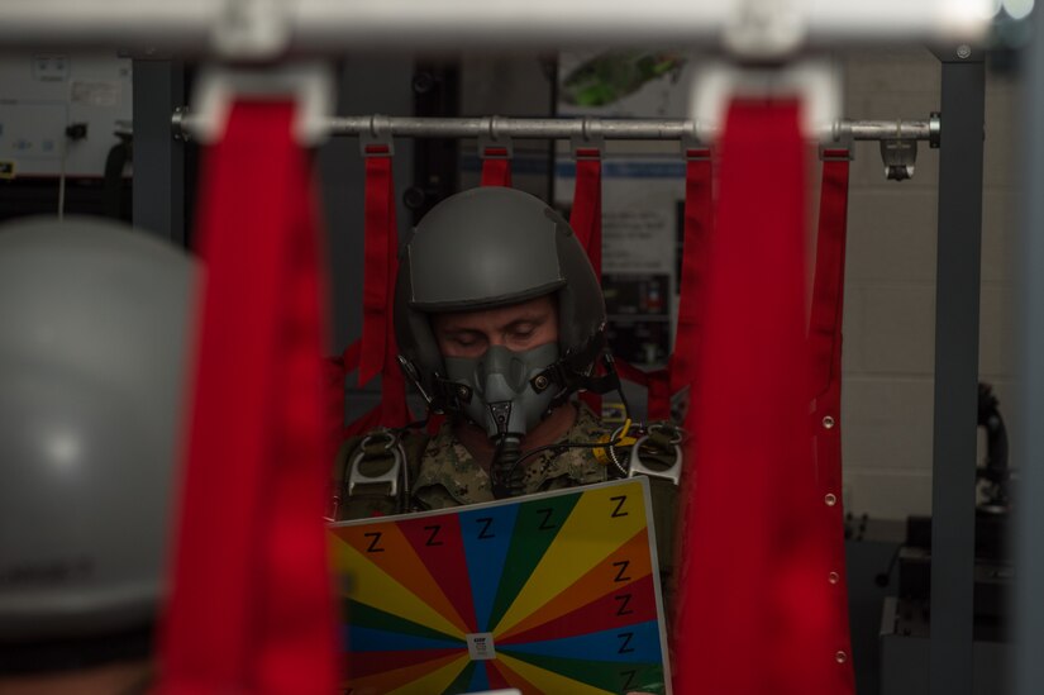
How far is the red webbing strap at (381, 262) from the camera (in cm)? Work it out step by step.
Edges: (382, 139), (376, 375)
Physical size ≈ 28.8 cm
Apparent size = √((382 − 376)² + (375 − 139)²) = 236 px
Focal length ≈ 2780 px
Depth = focal length × physical size ÷ apparent size = 2780 × 28.8 ÷ 236 = 339.3 cm
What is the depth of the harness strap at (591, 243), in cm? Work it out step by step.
Edges: (588, 141), (586, 404)
Physical size ≈ 32.7 cm
Apparent size = √((588 − 586)² + (404 − 141)²) = 263 px
Depth = focal length × physical size ÷ apparent size = 2780 × 32.7 ÷ 263 = 345.7 cm
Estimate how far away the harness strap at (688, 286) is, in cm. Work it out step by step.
Edges: (701, 147), (683, 391)
Physical size ≈ 29.9 cm
Apparent size = √((701 − 683)² + (391 − 147)²) = 245 px
Depth = focal length × physical size ÷ apparent size = 2780 × 29.9 ÷ 245 = 339.3 cm
